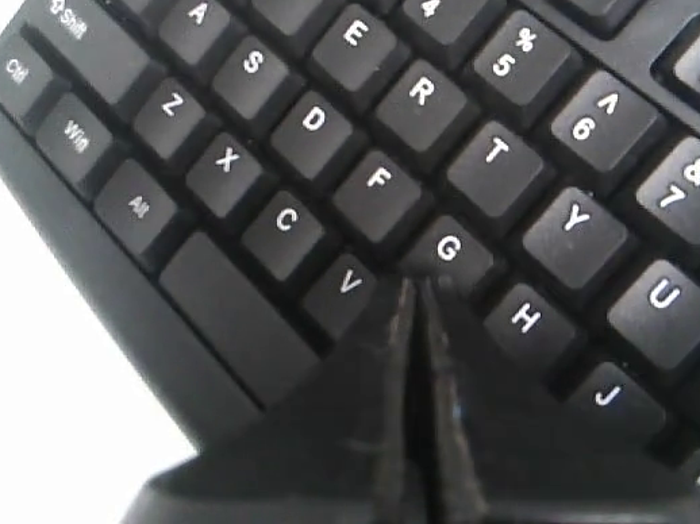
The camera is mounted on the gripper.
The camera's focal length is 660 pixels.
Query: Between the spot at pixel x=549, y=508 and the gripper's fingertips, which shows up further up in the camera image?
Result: The gripper's fingertips.
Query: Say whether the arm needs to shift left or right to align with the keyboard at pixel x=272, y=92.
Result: left
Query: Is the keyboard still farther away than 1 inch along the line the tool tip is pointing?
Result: Yes.
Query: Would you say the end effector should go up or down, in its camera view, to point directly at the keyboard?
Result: up
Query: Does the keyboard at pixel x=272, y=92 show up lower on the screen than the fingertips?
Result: No.
